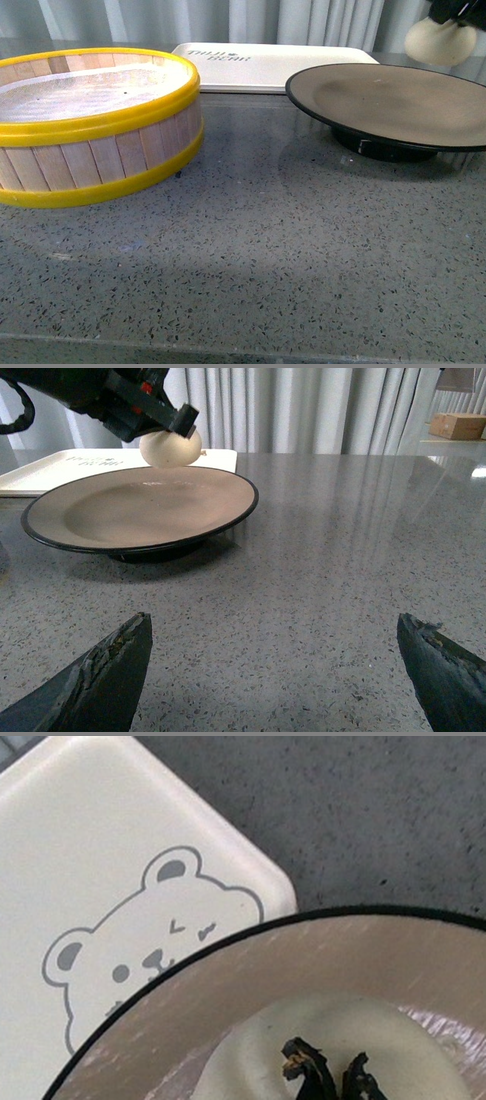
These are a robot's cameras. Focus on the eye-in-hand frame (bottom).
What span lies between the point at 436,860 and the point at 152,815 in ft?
0.573

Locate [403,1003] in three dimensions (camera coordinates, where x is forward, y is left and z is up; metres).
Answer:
(0.192, -0.051, -0.027)

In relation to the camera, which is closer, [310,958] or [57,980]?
[310,958]

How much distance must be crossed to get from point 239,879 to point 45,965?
0.115 meters

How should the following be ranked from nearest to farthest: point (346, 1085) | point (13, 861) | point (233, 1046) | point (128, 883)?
point (346, 1085)
point (233, 1046)
point (128, 883)
point (13, 861)

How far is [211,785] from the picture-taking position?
362mm

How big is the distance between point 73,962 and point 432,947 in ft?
0.662

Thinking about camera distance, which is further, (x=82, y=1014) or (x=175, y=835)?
(x=175, y=835)

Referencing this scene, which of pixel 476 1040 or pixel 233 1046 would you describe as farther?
pixel 476 1040

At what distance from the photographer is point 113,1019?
0.220 meters

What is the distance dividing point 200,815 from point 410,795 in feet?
0.375

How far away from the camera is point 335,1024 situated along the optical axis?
11.3cm

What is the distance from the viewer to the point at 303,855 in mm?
303

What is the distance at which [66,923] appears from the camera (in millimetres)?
346

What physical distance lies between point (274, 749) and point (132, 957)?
0.476 feet

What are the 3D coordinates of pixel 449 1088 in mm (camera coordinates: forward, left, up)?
(107, -37, -31)

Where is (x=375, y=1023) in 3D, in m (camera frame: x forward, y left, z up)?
(0.113, -0.025, -0.020)

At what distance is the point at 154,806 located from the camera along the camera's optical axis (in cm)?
37.3

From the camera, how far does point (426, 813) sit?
0.934ft

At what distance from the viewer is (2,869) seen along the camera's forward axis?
400 mm

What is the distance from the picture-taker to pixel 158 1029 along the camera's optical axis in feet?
0.712

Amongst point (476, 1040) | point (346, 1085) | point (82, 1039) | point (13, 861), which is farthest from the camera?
point (13, 861)

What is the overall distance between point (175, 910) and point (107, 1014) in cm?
6.2
